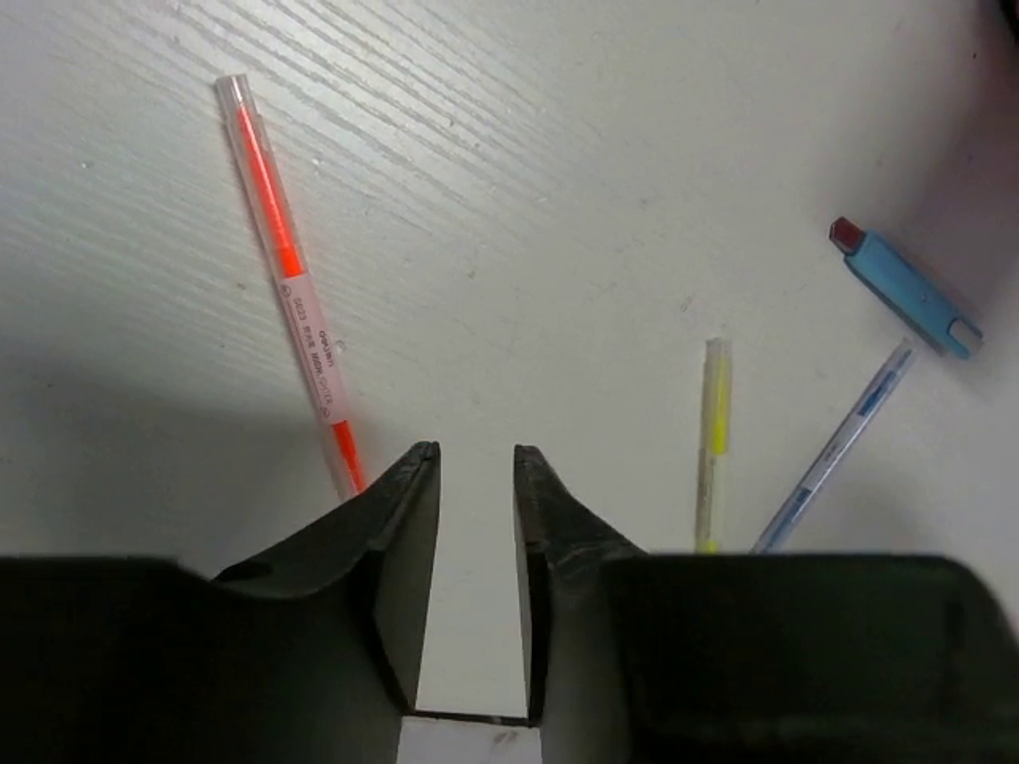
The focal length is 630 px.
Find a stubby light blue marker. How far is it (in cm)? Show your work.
Location: (879, 266)
Edge pixels: (889, 304), (918, 272)
Size in pixels = sqrt((918 - 889)^2 + (304 - 272)^2) = 43 px
Actual size ≈ 2.1 cm
Depth = focal length * actual size / size in pixels = 630 * 2.1 / 43 = 30.8 cm
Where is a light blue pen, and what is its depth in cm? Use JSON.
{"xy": [886, 378], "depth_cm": 33.3}
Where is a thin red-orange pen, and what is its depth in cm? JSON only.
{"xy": [316, 350], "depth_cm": 19.6}
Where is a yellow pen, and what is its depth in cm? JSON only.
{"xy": [717, 398], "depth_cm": 28.2}
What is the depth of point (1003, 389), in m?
0.397
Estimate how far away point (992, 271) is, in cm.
35.1
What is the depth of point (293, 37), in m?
0.168
